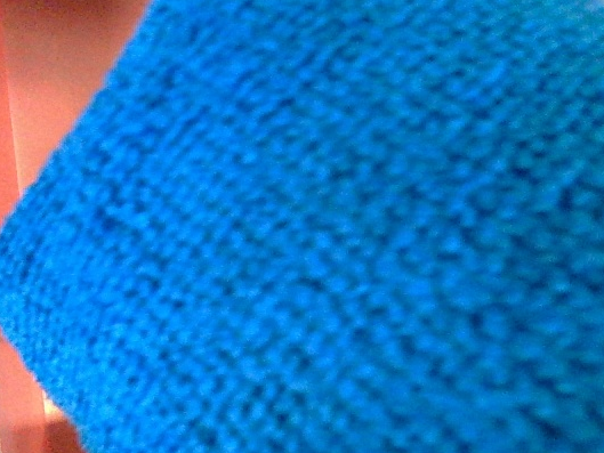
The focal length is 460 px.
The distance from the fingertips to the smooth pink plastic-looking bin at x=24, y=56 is 24cm.
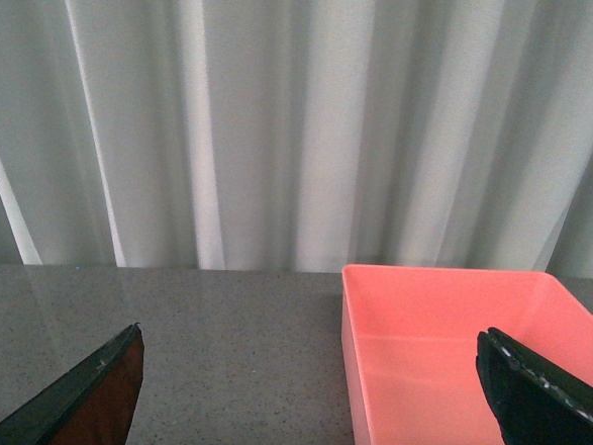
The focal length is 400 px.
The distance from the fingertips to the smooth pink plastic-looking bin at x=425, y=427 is 38cm.
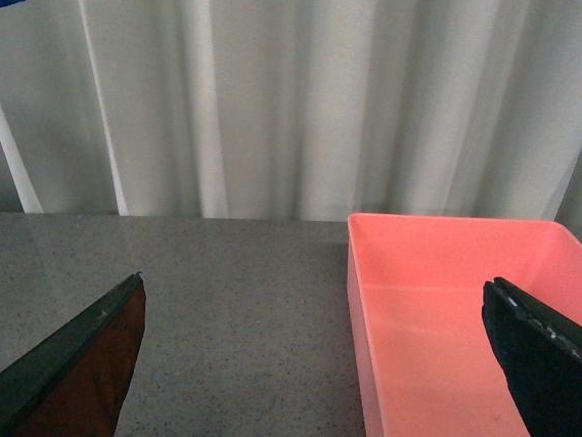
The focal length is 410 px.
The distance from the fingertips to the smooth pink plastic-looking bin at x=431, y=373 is 38cm.
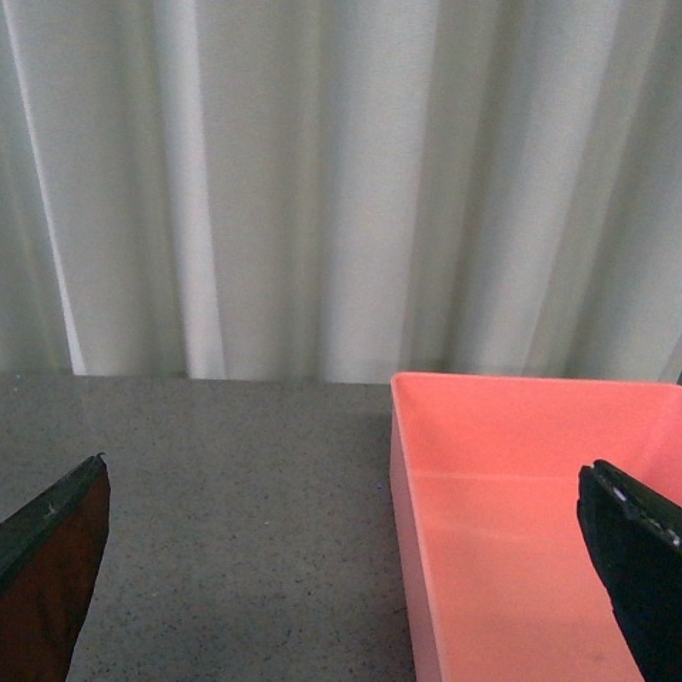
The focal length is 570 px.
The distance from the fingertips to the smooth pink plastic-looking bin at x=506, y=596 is 38cm.
